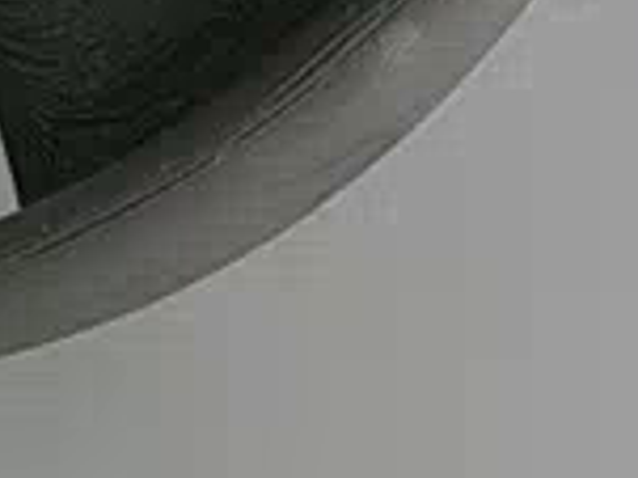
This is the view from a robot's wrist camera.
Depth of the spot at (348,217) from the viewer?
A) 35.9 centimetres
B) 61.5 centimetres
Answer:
A)
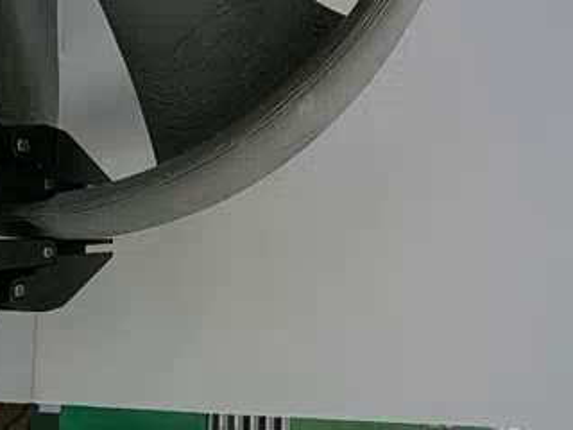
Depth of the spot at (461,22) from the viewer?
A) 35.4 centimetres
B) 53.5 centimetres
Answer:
A)
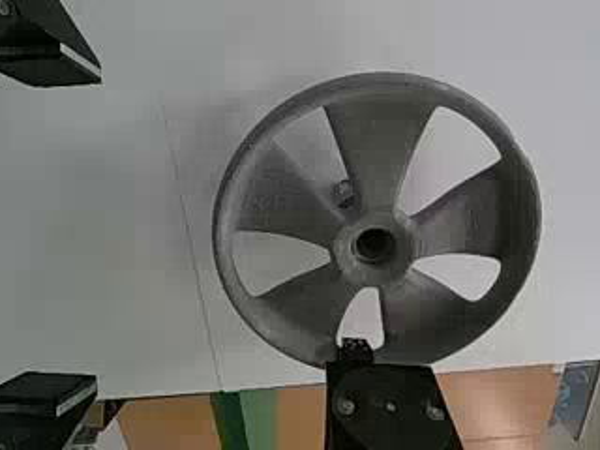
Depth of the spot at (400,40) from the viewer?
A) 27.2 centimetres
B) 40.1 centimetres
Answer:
B)
